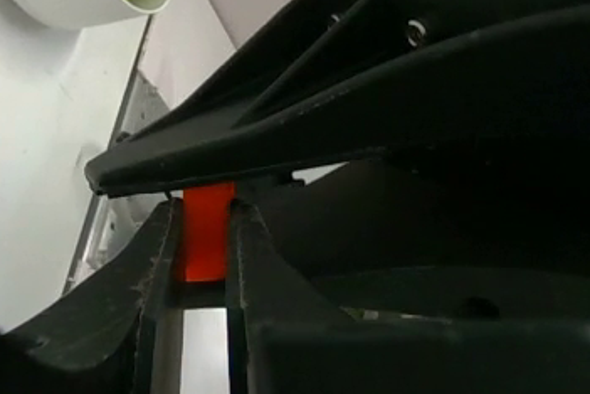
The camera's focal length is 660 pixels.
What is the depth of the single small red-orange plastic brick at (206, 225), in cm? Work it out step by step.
Real size ≈ 2.1 cm
Edges: (202, 281), (209, 185)
Apparent size = √((209 − 202)² + (281 − 185)²) = 96 px
Distance from the camera = focal length × real size ÷ apparent size = 660 × 2.1 ÷ 96 = 14.4 cm
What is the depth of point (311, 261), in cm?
14.2
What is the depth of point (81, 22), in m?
0.488
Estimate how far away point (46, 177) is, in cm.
49.7
